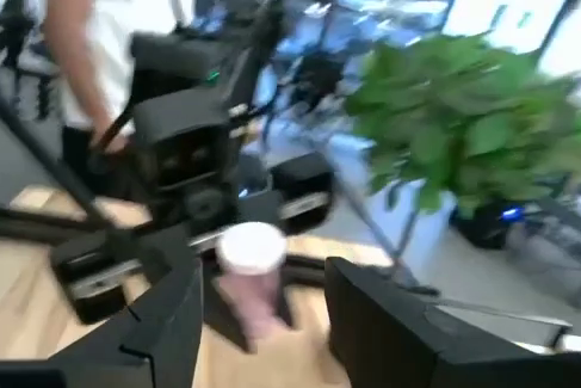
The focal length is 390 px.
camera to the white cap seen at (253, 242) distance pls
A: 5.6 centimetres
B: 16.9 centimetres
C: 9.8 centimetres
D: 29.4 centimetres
B

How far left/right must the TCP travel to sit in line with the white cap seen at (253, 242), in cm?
0.3 centimetres to the left

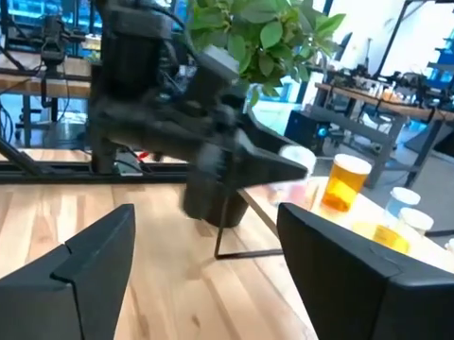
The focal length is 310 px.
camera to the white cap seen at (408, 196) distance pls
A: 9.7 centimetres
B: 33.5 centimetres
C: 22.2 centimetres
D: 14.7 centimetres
B

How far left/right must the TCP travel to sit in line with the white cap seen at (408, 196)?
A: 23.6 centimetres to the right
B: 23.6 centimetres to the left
A

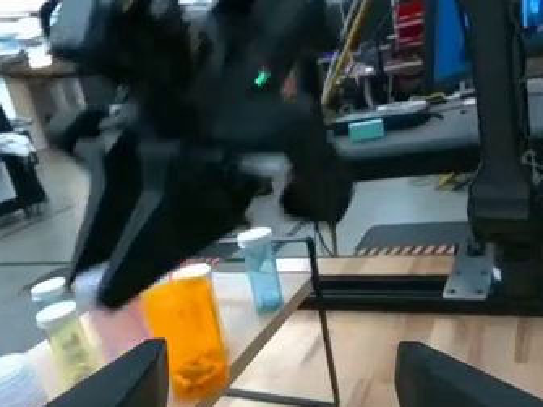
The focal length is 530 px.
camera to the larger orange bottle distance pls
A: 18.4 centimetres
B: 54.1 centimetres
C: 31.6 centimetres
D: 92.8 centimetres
C

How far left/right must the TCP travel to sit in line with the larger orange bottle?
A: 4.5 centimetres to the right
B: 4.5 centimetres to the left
B

